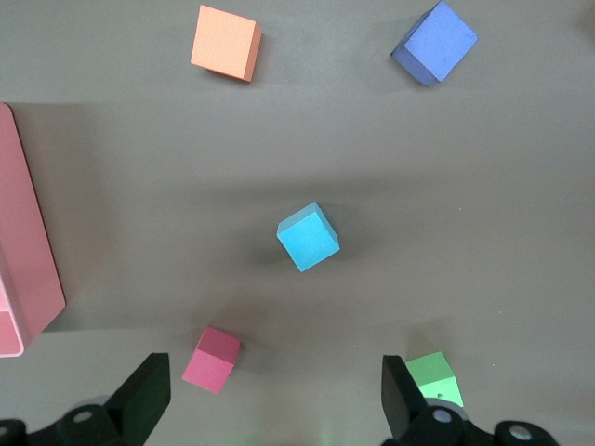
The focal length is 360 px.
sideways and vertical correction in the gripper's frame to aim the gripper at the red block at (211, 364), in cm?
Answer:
The alignment correction needed for the red block at (211, 364) in the gripper frame is 11.8 centimetres to the left and 16.6 centimetres down.
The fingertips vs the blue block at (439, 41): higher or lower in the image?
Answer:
In the image, the fingertips appear lower than the blue block at (439, 41).
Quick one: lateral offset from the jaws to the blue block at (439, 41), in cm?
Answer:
Just about 16.1 centimetres to the right.
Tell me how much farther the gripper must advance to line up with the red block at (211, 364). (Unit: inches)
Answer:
The red block at (211, 364) is 13.3 inches ahead.
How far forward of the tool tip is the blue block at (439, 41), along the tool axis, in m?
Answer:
0.247 metres ahead.
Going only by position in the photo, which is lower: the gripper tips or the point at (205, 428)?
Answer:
The point at (205, 428) is lower in the photo.
